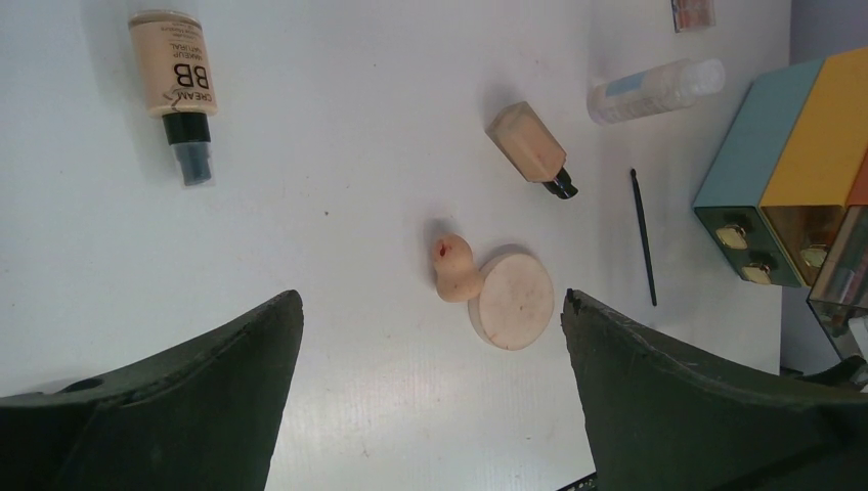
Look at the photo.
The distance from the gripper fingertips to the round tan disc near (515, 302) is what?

Distance from the claw tips to the round tan disc near (515, 302) is estimated at 10.2 inches.

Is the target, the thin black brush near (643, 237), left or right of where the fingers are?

Relative to my fingers, the thin black brush near (643, 237) is on my right.

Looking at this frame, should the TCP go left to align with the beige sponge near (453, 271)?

nope

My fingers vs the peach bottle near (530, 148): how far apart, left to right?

The TCP must translate sideways to align with the peach bottle near (530, 148), by 3.2 inches right.

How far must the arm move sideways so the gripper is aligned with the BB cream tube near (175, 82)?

For the fingers to line up with the BB cream tube near (175, 82), the hand should shift 5.5 inches left.

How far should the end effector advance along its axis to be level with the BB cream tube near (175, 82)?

The approach depth from the fingertips to the BB cream tube near (175, 82) is about 5.5 inches.

